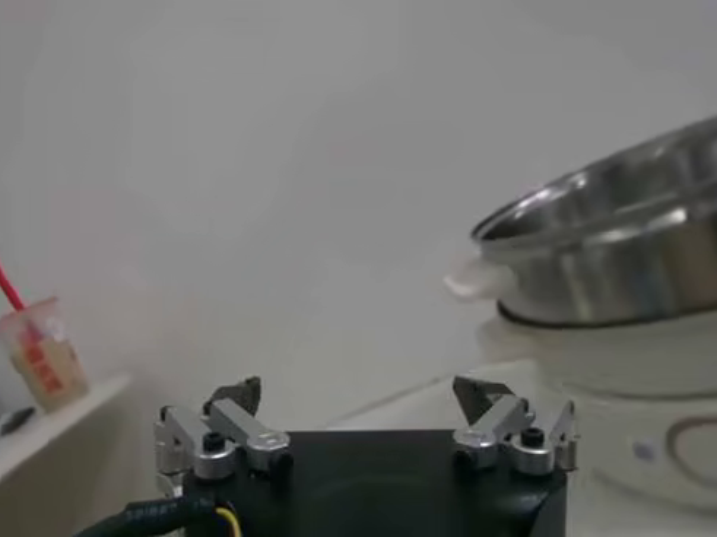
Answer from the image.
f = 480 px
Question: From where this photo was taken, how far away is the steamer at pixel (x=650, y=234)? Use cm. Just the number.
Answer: 29.4

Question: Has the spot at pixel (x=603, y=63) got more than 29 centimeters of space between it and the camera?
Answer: yes

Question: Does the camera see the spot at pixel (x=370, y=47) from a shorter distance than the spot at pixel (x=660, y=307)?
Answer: no

